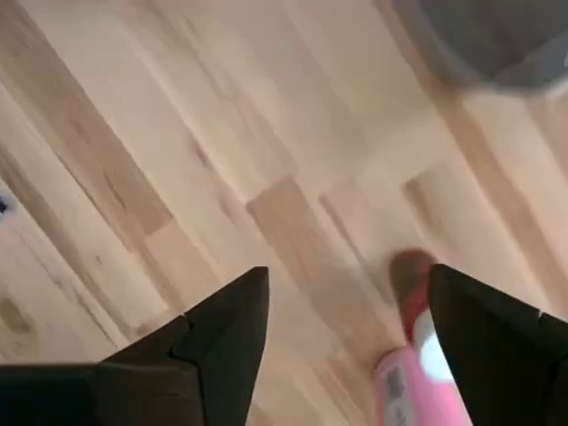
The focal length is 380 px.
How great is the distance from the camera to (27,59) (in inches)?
10.38

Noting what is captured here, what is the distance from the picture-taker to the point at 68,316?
297mm

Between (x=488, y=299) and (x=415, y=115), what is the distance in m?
0.175

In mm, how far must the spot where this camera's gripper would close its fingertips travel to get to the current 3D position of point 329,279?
153

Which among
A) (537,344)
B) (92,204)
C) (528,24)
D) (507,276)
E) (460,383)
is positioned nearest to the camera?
(537,344)

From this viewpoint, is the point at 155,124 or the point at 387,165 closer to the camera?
the point at 387,165

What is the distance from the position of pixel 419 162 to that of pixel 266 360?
0.174 m

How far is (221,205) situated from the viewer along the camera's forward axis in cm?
26.1

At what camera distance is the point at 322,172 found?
0.245 m

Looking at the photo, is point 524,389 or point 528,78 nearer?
point 524,389

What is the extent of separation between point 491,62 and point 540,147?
0.060 m

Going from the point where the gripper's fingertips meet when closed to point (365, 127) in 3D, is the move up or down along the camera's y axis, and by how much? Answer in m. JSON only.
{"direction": "up", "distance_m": 0.072}

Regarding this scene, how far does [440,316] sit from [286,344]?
0.195 meters

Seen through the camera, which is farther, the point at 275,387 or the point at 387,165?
the point at 275,387

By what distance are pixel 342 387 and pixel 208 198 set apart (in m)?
0.164

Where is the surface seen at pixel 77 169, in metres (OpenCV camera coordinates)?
(-0.139, -0.029, 0.273)

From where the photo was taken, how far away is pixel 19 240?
291 mm

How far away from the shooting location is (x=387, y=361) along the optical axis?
254 millimetres

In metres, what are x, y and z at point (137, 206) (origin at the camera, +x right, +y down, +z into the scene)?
(-0.098, -0.004, 0.271)

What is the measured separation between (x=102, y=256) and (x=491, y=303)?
26.9 centimetres

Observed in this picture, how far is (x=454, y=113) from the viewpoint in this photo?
22.4 centimetres

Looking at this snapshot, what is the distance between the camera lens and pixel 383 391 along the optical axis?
0.757 feet

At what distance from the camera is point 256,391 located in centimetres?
28.4

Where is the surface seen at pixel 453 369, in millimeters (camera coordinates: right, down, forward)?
(40, 37, 87)

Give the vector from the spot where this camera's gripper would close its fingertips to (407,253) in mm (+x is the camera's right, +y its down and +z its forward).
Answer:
(61, 8, 138)

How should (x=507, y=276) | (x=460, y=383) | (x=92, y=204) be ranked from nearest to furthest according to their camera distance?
1. (x=460, y=383)
2. (x=507, y=276)
3. (x=92, y=204)

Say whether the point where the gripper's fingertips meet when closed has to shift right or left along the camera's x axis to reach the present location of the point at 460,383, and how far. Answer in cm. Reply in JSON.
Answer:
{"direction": "right", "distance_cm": 2.0}
